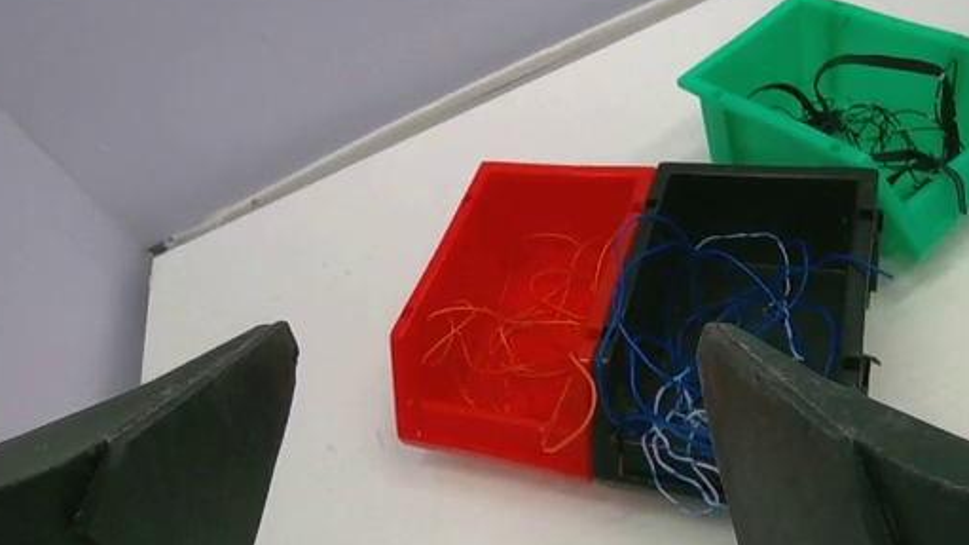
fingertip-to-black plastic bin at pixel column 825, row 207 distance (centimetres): 30.4
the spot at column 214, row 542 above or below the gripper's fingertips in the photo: below
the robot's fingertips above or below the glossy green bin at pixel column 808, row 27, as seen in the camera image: below
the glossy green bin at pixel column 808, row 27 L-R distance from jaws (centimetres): right: 20.3
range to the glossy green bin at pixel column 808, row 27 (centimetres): 50.9
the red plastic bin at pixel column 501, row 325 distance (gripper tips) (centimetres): 33.4
